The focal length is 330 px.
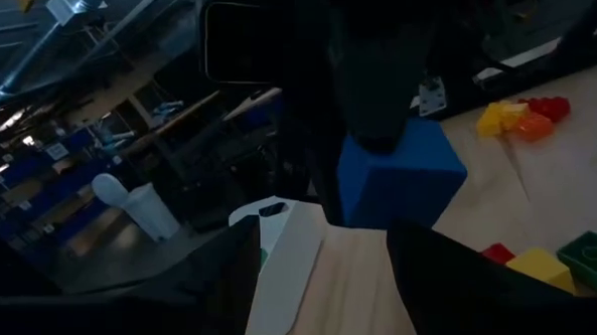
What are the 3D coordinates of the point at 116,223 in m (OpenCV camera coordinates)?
(-2.417, 0.750, 4.304)

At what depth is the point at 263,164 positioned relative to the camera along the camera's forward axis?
2.636 metres

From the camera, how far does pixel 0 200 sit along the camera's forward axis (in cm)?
408.2

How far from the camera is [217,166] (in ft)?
9.612

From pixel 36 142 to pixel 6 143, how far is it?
31.1cm

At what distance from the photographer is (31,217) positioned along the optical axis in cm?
416.2

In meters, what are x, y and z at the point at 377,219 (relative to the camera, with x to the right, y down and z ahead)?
(0.025, 0.017, 0.104)

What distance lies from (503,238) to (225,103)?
12.356ft

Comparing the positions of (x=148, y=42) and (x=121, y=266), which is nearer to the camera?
(x=121, y=266)

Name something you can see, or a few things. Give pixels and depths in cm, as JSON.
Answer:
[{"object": "block", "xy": [401, 177], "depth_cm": 9.2}]

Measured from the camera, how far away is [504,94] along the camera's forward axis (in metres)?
0.553

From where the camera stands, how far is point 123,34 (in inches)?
170.76

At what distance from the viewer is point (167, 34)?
4311 mm

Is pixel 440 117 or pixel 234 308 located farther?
pixel 440 117

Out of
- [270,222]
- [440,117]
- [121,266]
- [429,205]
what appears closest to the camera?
[429,205]

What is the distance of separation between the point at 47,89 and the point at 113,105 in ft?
2.813

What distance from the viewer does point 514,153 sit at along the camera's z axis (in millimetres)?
419

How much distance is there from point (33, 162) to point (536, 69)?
542.5 cm
